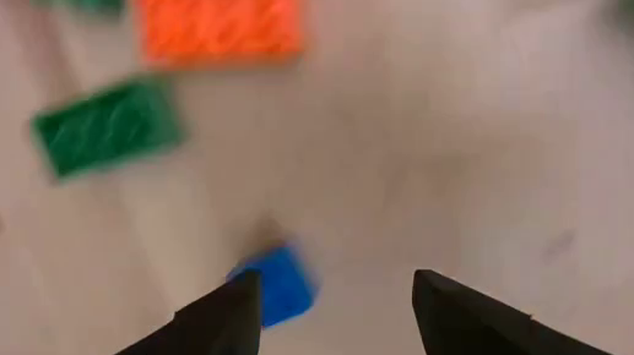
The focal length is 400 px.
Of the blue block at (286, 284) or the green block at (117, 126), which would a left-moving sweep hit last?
the green block
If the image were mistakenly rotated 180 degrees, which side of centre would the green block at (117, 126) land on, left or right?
right
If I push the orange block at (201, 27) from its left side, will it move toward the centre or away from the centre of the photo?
toward the centre
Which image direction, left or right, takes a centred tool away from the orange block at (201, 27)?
right
